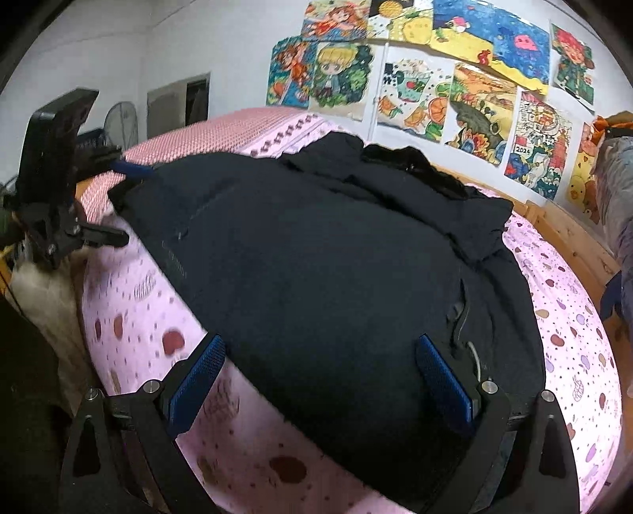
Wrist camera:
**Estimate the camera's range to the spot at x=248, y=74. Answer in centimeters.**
The spot at x=248, y=74 sits about 92.6 cm away.

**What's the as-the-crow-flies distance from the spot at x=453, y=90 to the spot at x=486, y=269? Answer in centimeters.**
About 79.8 cm.

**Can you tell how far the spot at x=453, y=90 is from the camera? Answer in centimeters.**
I'd say 61.0 cm.

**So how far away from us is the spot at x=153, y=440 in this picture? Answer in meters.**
About 0.041 m from the camera.

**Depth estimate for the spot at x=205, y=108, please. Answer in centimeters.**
It's about 113.6 cm away.

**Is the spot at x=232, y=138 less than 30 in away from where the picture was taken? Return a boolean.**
True

